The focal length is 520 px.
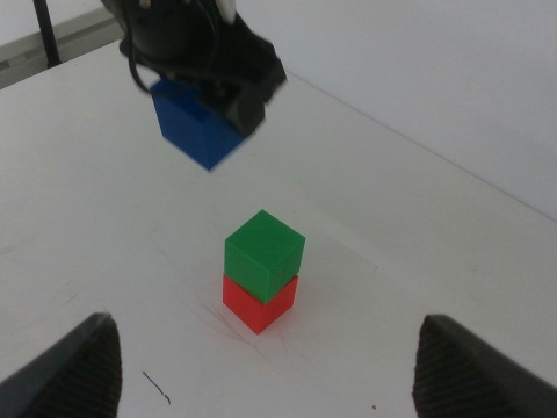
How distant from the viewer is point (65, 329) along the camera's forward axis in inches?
19.14

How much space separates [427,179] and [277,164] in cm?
18.6

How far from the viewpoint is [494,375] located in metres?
0.090

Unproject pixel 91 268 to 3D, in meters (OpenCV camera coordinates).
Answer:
(-0.193, 0.062, 0.532)

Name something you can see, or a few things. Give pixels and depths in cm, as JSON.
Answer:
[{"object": "dark thin post", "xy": [46, 29], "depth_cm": 76.8}]

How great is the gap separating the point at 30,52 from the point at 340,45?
0.483 meters

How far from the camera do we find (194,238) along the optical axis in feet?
1.872

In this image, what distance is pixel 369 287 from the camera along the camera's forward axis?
55.2 centimetres

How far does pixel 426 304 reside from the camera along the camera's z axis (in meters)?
0.546

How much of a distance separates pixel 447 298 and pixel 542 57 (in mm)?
265

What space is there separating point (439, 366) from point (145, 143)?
60.1 centimetres

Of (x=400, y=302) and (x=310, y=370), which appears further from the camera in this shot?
(x=400, y=302)

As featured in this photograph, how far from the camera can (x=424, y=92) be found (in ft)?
2.196

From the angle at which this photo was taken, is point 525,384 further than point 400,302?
No

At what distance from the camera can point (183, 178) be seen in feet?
2.064

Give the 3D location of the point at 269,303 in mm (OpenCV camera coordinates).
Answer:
(-8, 85, 473)

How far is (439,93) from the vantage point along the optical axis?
0.657m

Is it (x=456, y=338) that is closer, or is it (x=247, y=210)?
(x=456, y=338)
